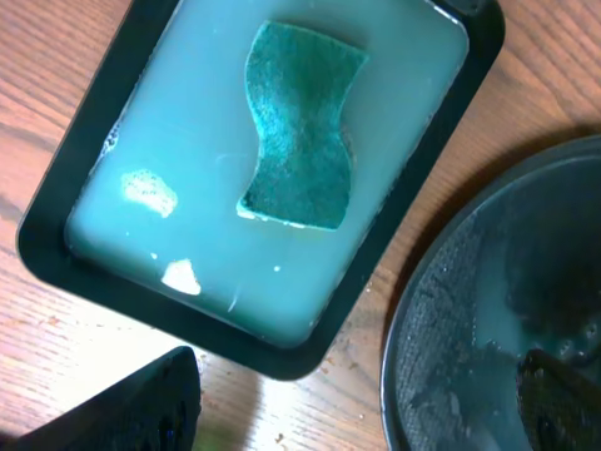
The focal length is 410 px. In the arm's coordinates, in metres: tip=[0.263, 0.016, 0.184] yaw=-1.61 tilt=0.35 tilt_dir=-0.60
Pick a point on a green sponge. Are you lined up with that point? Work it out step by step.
Green sponge: at (299, 125)
Spot straight below the gripper: (303, 232)
Error right in the picture ≈ -0.004 m
Error up in the picture ≈ 0.070 m
Picture right, in the arm's axes = (cos(yaw), sin(yaw)) = (cos(-1.61), sin(-1.61)) = (-0.039, -0.999)
Picture up, in the arm's axes = (-sin(yaw), cos(yaw)) = (0.999, -0.039)
Move = error right · picture right + error up · picture up = -0.004 · (-0.039, -0.999) + 0.070 · (0.999, -0.039) = (0.070, 0.001) m
Goal = tip + move = (0.263, 0.016) + (0.070, 0.001) = (0.333, 0.017) m
Distance to move = √(0.070² + 0.001²) = 0.070 m
Lined up (within 0.02 m)? 0.070 ≥ 0.02, so no
